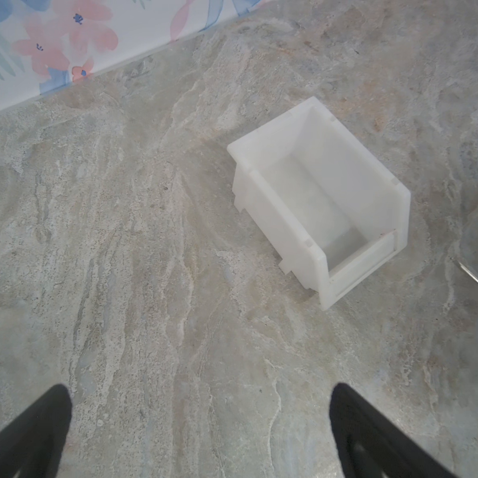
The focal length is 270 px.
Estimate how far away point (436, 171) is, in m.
0.345
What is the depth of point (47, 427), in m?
0.079
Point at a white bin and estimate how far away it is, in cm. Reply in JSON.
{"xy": [317, 192], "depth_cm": 33.5}
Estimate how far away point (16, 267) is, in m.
0.311
